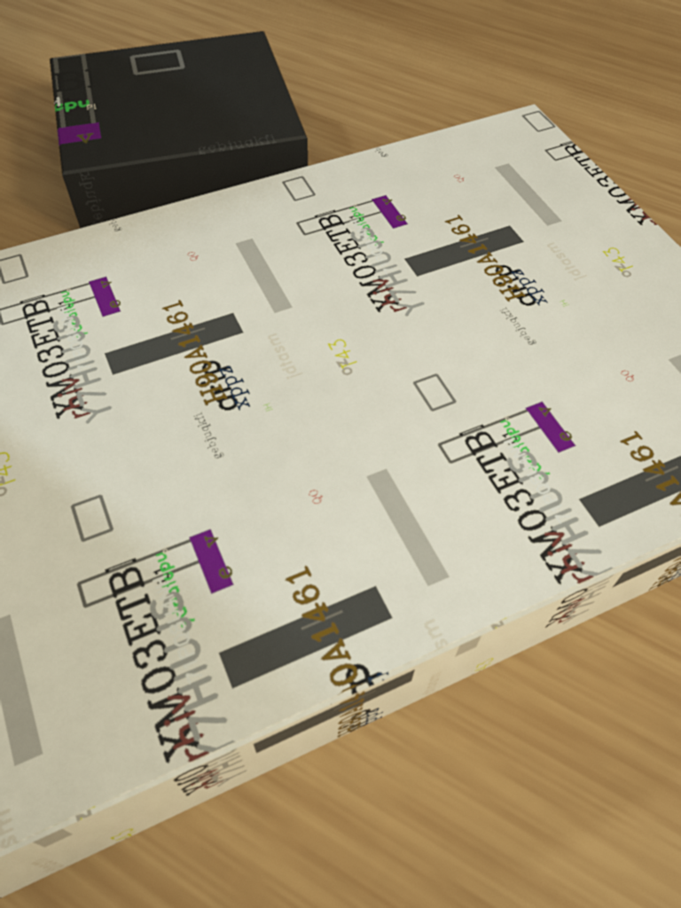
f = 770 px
the camera and the spot at pixel (86, 653) more than 400 millimetres apart? True or false?
Answer: False.
how far between the spot at pixel (396, 631) and the box near (171, 123)
Measure in millimeters. No need to be exact. Digits only.
Answer: 201
Taking the spot at pixel (9, 528) as the reference, how far behind it is the spot at pixel (588, 314) in depth? Measure in millimeters. No need to be exact. Digits only.
Answer: 40
What's the distance to the spot at pixel (396, 631) from the camera position? Measure in millimeters. No need to be exact. Digits only.
Answer: 164
Relative to the camera, is the box near (171, 123) farther off than the spot at pixel (498, 707)? True or false?
Answer: True.
What's the camera depth reading for the spot at pixel (96, 852)? Measure in millimeters. No need to be exact. Digits only.
Answer: 169
Find the depth of the spot at pixel (225, 147). Measure in millimeters. No need to be exact. Digits only.
Answer: 264
Report the point-to-point distance between the spot at pixel (86, 653) and the spot at pixel (225, 147). Measure in millimeters. No need to be exact. Digits only.
Answer: 180
